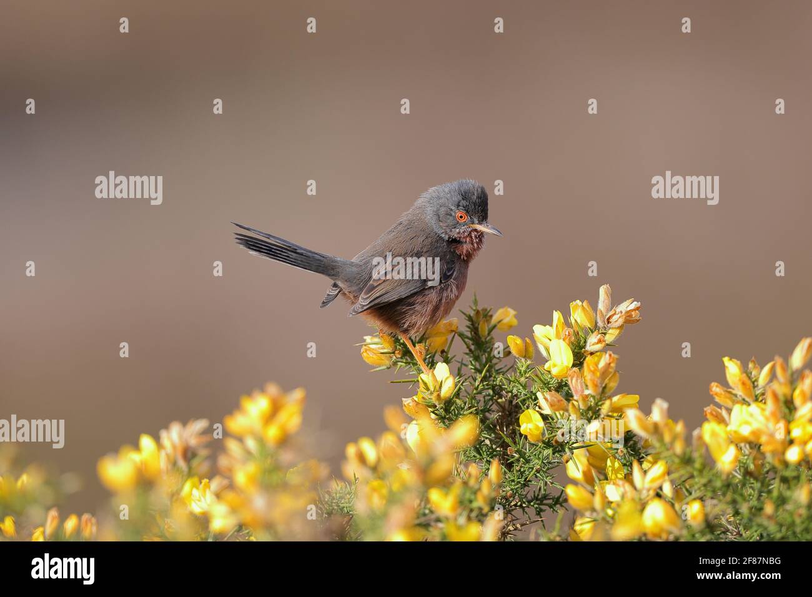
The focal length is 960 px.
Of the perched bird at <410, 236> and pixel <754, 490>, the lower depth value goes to pixel <754, 490>.
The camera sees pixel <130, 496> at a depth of 23cm.
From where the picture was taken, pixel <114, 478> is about 23cm away.
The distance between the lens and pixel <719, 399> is 25cm.
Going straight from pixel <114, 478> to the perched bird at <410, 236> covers 24cm.
